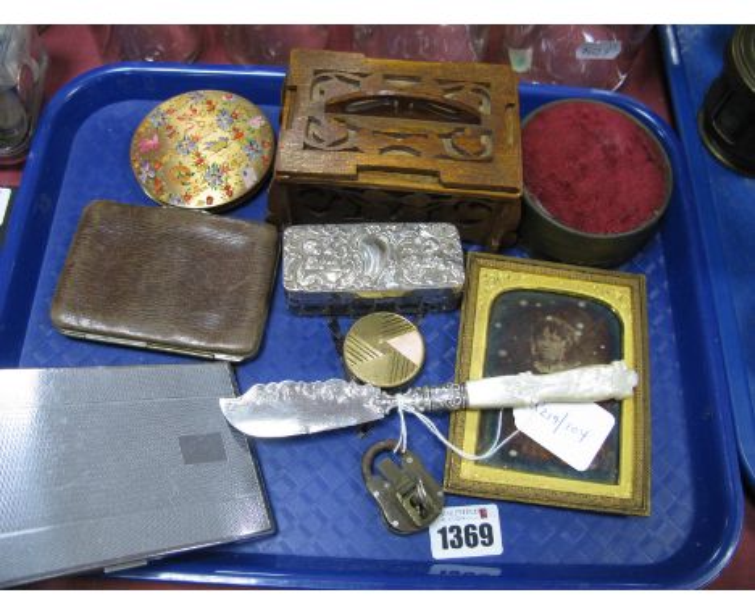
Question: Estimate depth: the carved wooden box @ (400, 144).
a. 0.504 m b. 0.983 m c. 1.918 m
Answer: a

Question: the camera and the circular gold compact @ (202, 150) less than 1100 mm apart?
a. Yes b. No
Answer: a

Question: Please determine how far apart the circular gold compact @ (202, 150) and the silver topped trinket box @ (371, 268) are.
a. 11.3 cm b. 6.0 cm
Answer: a

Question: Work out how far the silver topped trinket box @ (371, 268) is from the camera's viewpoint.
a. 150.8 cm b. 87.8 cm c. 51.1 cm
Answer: c

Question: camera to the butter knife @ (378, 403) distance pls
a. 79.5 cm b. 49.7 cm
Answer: b

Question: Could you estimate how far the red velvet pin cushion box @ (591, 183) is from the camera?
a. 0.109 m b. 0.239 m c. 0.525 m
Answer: c

